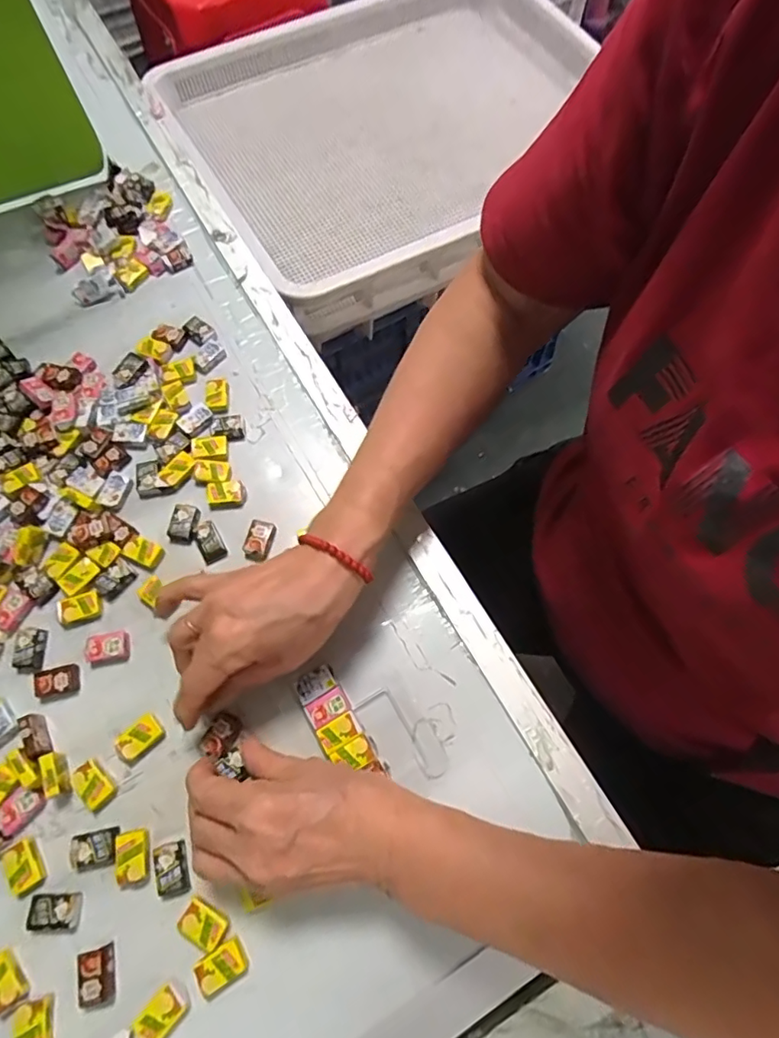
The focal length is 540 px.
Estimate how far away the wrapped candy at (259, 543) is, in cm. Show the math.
Endpoints: (265, 521), (252, 561)
Real size ≈ 3.0 cm
Size in the image = sqrt((265 - 252)^2 + (561 - 521)^2) = 42 px
Distance from the camera = focal length * real size / size in the image = 540 * 3.0 / 42 = 38.6 cm
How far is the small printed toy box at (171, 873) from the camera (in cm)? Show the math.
Endpoints: (167, 842), (175, 897)
Real size ≈ 3.2 cm
Size in the image = sqrt((175 - 167)^2 + (897 - 842)^2) = 56 px
Distance from the camera = focal length * real size / size in the image = 540 * 3.2 / 56 = 30.9 cm
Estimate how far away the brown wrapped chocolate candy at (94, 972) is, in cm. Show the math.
Endpoints: (98, 948), (99, 1008)
Real size ≈ 3.3 cm
Size in the image = sqrt((99 - 98)^2 + (1008 - 948)^2) = 60 px
Distance from the camera = focal length * real size / size in the image = 540 * 3.3 / 60 = 29.7 cm
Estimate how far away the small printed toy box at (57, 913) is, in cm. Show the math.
Endpoints: (27, 913), (80, 913)
Real size ≈ 3.0 cm
Size in the image = 80 - 27 = 53 px
Distance from the camera = focal length * real size / size in the image = 540 * 3.0 / 53 = 30.6 cm
